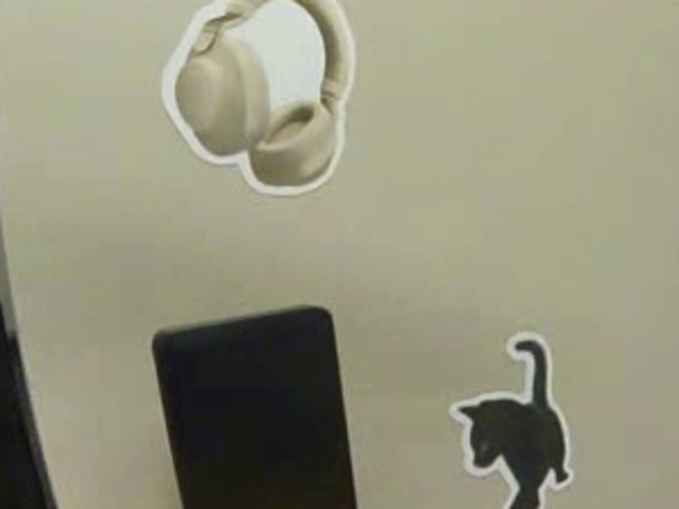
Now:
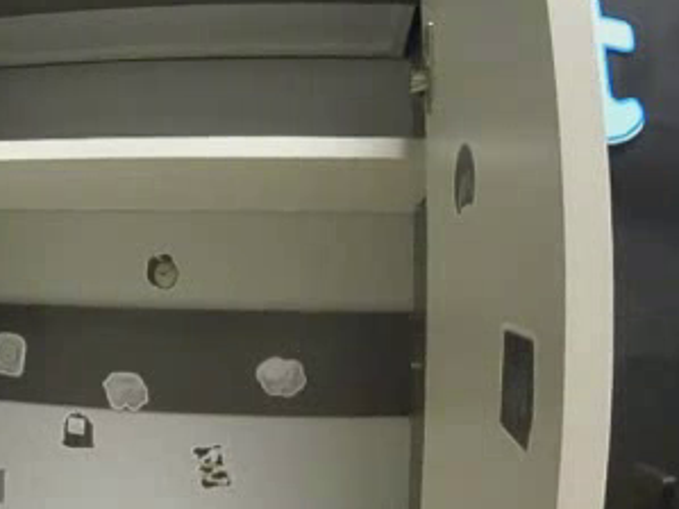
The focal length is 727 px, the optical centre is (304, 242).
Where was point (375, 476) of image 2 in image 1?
hidden
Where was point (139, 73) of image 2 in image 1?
out of view
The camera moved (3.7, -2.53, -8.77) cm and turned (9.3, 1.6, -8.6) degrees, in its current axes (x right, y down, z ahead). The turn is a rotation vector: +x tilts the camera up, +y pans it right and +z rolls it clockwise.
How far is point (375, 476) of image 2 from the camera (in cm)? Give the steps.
Match in image 1: hidden, so can't triangulate
Depth ~ 32.8 cm
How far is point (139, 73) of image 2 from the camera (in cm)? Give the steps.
Match in image 1: out of view, so can't triangulate
Depth ~ 34.9 cm
